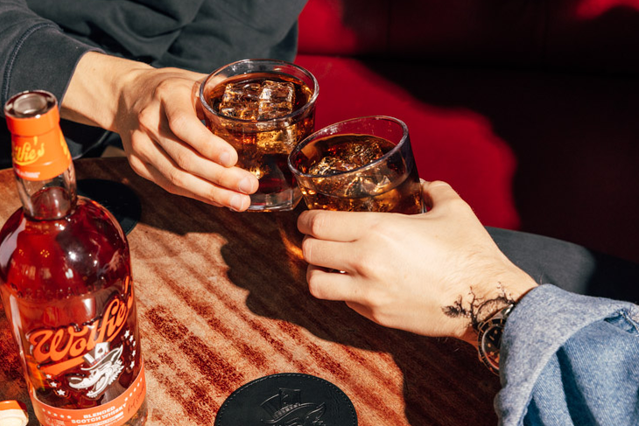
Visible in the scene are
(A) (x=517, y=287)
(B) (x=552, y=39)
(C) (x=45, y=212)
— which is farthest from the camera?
(B) (x=552, y=39)

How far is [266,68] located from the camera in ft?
3.29

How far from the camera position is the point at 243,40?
1.59 metres

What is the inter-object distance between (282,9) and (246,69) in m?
0.67

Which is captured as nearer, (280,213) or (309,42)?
(280,213)

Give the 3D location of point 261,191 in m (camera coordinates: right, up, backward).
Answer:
(-0.07, 0.03, -0.98)

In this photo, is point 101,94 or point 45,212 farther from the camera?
point 101,94

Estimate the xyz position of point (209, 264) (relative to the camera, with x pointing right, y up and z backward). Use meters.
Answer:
(-0.15, -0.07, -1.06)

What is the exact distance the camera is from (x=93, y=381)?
0.74 metres

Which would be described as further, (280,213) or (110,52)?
(110,52)

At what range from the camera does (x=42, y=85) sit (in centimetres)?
114

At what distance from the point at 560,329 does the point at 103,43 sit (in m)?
1.08

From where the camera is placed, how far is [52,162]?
1.99ft

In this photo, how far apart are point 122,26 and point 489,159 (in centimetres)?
82

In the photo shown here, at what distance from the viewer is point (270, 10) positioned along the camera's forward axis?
63.0 inches

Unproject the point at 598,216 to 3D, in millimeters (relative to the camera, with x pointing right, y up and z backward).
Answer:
(566, -7, -1596)

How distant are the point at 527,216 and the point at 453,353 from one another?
76cm

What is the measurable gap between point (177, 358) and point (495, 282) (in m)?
0.38

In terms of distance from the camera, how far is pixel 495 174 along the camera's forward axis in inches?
66.0

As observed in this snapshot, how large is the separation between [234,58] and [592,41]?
2.76ft

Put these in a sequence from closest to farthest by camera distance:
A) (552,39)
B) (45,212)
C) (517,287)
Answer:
(45,212) → (517,287) → (552,39)

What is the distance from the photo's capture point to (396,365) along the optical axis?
0.92 meters

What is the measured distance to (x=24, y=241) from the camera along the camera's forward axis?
708 millimetres
